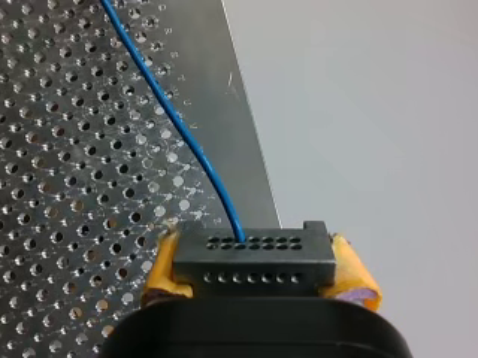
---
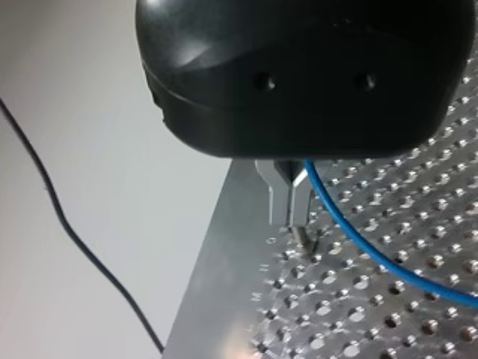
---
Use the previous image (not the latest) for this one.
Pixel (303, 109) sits 39 centimeters from the camera.
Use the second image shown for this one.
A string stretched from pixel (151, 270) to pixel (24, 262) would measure 43 centimeters.
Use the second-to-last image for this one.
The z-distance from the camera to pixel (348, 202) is 39 centimeters.
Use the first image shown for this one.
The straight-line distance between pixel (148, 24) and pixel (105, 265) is 20 centimeters.
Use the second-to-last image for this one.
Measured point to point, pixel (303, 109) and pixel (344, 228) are 11 centimeters apart.
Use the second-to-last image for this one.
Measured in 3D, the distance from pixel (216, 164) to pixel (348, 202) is 12 centimeters.
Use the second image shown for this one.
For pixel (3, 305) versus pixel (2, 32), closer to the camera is pixel (3, 305).
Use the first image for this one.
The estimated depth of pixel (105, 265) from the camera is 35 centimeters.
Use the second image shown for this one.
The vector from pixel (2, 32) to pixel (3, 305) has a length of 120 centimeters.
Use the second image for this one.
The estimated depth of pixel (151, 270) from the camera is 106 centimeters.
